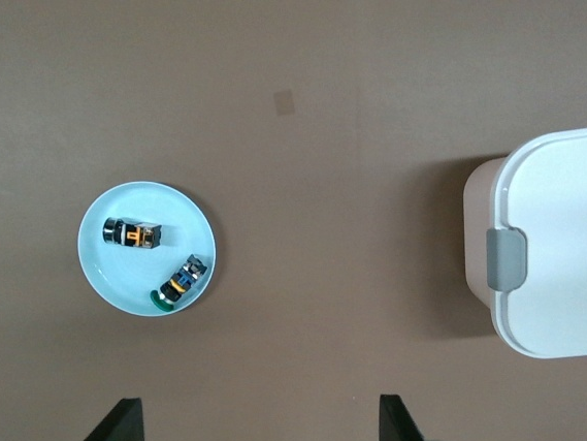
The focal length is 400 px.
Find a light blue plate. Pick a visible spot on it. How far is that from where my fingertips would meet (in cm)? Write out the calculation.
Where the fingertips would meet: pixel (263, 403), depth ≈ 16.4 cm
Light blue plate: pixel (110, 275), depth ≈ 56.1 cm
Ahead = object depth - fingertip depth = 56.1 - 16.4 = 39.7 cm
Right of the fingertips ≈ -24.0 cm
Down from the fingertips ≈ -3.0 cm
Distance = √(ahead² + right² + down²) = √(39.7² + (-24.0)² + (-3.0)²) = 46.5 cm
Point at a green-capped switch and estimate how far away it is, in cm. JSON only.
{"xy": [177, 287], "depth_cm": 52.8}
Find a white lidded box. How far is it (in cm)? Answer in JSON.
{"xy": [554, 243], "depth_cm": 40.0}
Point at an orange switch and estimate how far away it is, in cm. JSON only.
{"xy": [134, 234], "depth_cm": 51.5}
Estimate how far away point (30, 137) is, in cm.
52.7
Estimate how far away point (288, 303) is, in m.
0.572
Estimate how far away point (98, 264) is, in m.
0.557
